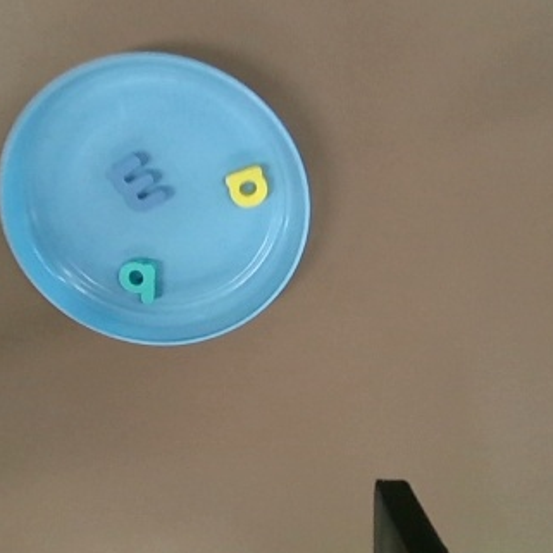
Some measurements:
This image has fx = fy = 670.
Query: Which way is the blue plate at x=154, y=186 from the gripper, left or right? Answer in JSON.
Result: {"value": "left"}
Query: How far must you still advance to be level with the blue plate in m? Answer in JSON.
Result: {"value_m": 0.284}
Query: Per the end effector's camera, does it need to go up or down to point at the blue plate? Answer in JSON.
Result: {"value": "up"}
